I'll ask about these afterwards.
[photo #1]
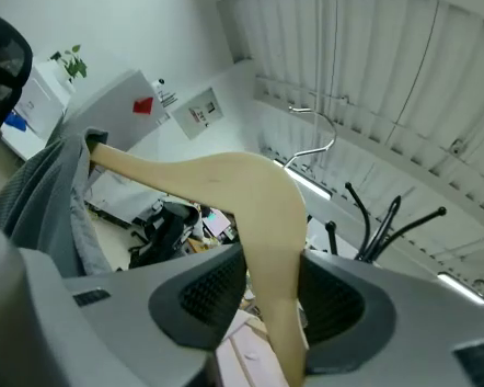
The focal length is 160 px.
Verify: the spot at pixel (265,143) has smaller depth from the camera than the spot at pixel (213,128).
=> No.
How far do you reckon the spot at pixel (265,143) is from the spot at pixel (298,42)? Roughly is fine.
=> ~246 cm.
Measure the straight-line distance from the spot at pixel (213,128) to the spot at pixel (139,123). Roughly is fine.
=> ~115 cm.
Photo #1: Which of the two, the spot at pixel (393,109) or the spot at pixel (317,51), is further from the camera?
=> The spot at pixel (317,51).
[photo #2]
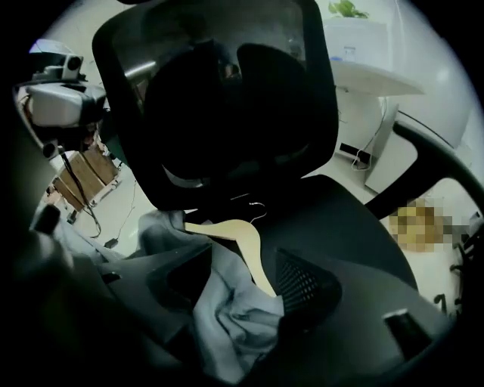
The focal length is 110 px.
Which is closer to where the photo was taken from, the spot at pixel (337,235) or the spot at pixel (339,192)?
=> The spot at pixel (337,235).
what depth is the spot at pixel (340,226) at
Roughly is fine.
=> ~20 cm.
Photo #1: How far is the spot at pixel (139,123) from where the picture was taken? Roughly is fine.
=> ~130 cm.
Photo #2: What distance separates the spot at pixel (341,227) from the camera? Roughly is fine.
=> ~19 cm.
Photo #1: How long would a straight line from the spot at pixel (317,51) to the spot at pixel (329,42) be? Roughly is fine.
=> ~18 cm.
